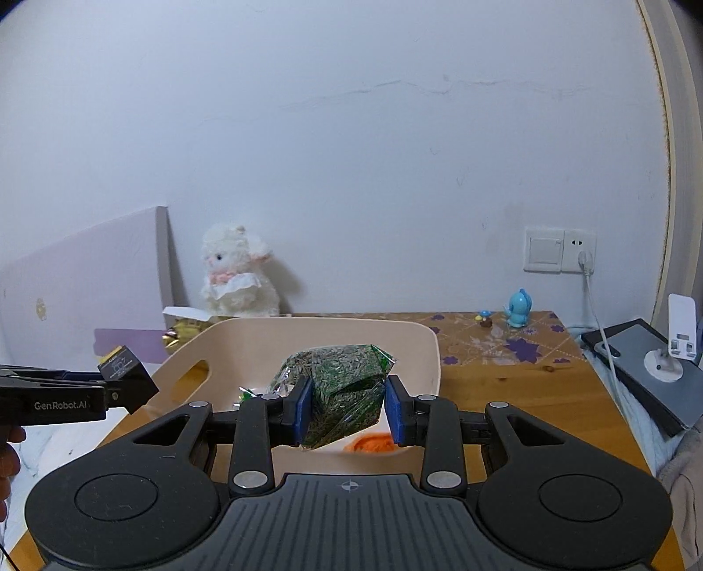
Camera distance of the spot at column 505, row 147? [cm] 51.2 cm.
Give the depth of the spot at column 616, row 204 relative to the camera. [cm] 49.5 cm.
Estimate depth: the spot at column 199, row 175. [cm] 63.8 cm.
